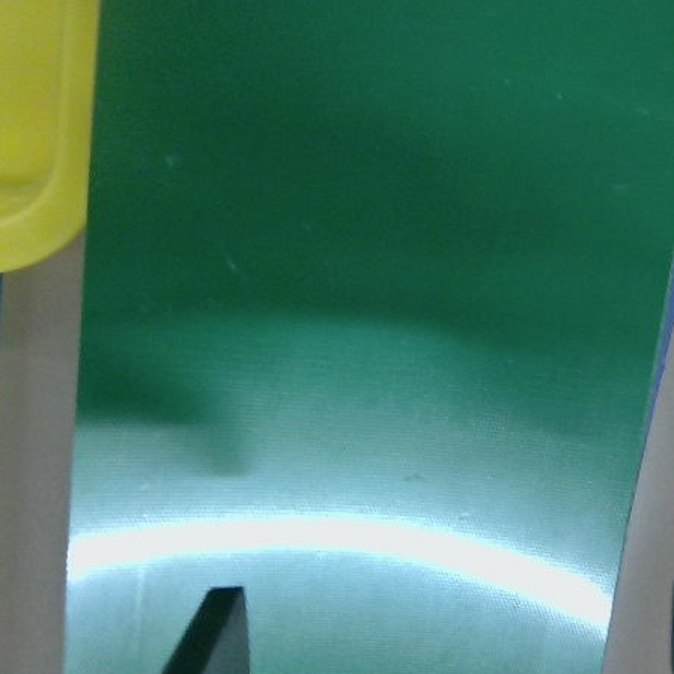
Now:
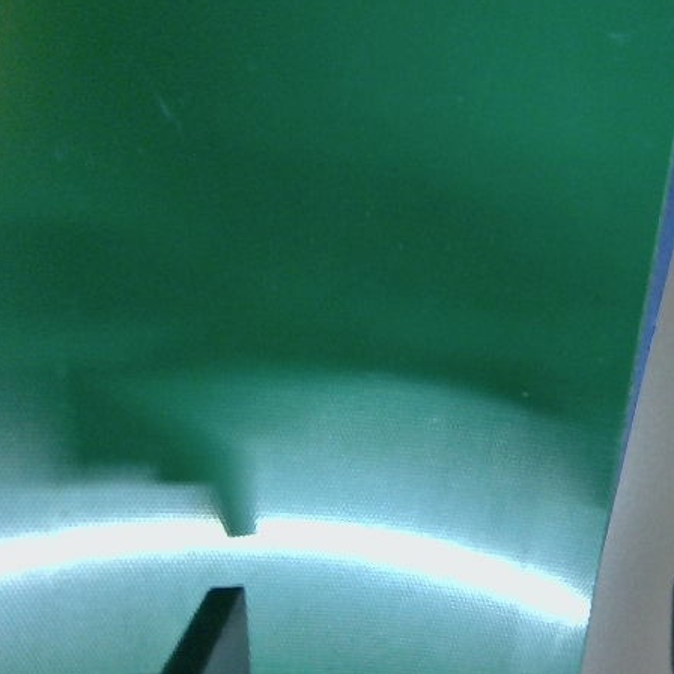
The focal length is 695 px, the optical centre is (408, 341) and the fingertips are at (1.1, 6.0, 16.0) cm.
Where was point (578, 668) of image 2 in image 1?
[600, 669]
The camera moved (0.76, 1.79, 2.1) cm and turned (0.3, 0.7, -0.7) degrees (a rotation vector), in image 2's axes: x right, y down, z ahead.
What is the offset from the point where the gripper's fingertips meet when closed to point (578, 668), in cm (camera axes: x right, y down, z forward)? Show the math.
Match in image 1: (600, 669)
Lens distortion: small
Corrected for the turn = (600, 669) rotated by (-0.3, -0.7, 0.7) degrees = (587, 675)
Disparity in x = 587 - 578 = 9 px, too small to triangulate
Estimated depth: about 18.4 cm
Right of the camera = (x - centre x) * depth / focal length = (578 - 408) * 18.4 / 695 = 4.5 cm
Down from the camera = (y - centre y) * depth / focal length = (668 - 341) * 18.4 / 695 = 8.7 cm
Offset = (right, down, depth) - fingertips = (4.5, 8.7, 18.4) - (1.1, 6.0, 16.0) = (3.4, 2.7, 2.4) cm
Between the fingers? no
